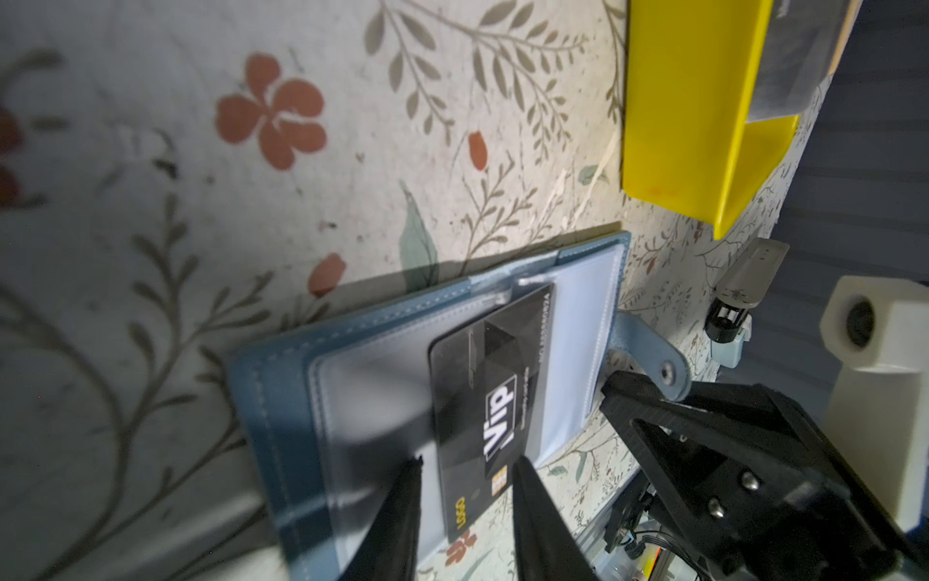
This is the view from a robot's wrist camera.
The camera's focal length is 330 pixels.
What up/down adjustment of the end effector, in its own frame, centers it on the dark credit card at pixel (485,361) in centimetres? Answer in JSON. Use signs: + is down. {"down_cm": -2.4}
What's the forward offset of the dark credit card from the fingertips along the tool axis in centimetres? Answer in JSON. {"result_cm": 1.8}
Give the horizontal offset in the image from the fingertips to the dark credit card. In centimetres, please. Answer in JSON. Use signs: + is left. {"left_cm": -0.7}
